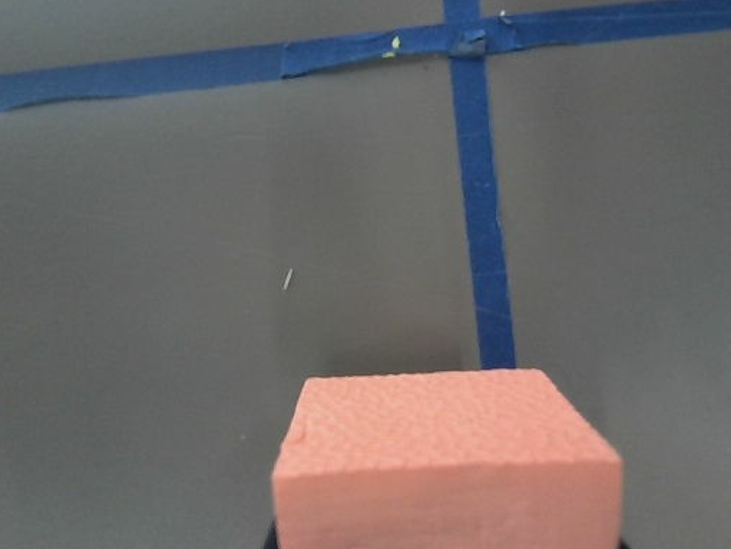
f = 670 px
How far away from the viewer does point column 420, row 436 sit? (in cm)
12.3 centimeters
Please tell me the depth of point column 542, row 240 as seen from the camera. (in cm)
18.3 centimeters
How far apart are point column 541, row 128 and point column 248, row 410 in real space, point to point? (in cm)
11.1 centimeters
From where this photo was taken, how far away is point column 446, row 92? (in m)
0.181 meters
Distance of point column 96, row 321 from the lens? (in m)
0.180 meters
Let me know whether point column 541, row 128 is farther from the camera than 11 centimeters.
Yes
